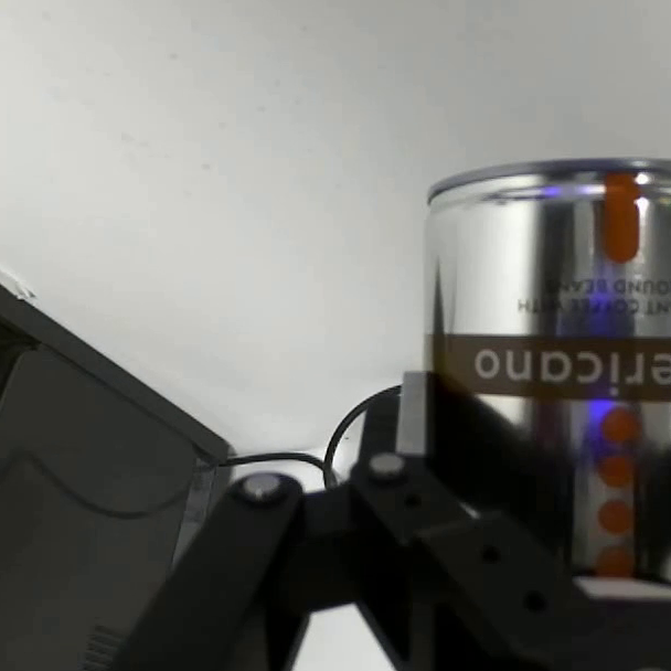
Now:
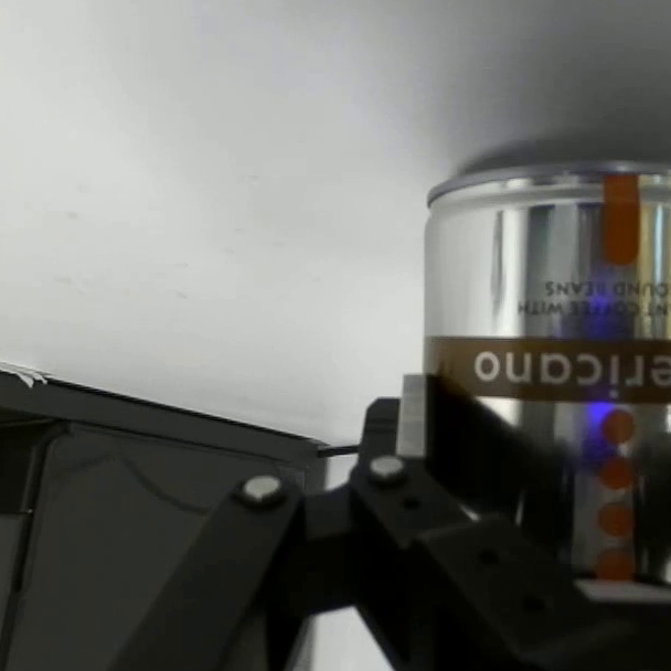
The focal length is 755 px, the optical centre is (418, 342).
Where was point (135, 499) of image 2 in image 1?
[75, 429]
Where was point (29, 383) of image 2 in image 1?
[16, 297]
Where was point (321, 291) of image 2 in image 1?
[304, 166]
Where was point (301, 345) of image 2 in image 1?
[268, 248]
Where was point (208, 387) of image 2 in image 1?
[166, 323]
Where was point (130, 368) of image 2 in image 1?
[112, 284]
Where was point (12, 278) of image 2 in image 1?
[85, 132]
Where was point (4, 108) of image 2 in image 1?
out of view
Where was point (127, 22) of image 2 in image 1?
out of view
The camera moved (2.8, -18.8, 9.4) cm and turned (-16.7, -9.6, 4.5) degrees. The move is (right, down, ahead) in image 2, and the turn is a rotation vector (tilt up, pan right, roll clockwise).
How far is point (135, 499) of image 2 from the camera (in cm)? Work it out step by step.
Match in image 1: (75, 429)
Lens distortion: small
Corrected for the turn = (75, 429) rotated by (16.7, 9.6, -4.5) degrees = (216, 229)
Parallax in y = 229 - 499 = -270 px
Pixels from centre = 229 - 342 = -113 px
Depth = (focal length × move down - pixels from centre × move ahead) / parallax = (755 × (-18.8) - (-113) × 9.4) / (-270) = (-14194 - (-1062.2)) / (-270) = -13131.8 / (-270) = 48.6 cm
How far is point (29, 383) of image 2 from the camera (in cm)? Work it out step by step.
Match in image 1: (16, 297)
Lens distortion: small
Corrected for the turn = (16, 297) rotated by (16.7, 9.6, -4.5) degrees = (140, 105)
Parallax in y = 105 - 383 = -278 px
Pixels from centre = 105 - 342 = -237 px
Depth = (focal length × move down - pixels from centre × move ahead) / parallax = (755 × (-18.8) - (-237) × 9.4) / (-278) = (-14194 - (-2227.8)) / (-278) = -11966.2 / (-278) = 43.0 cm
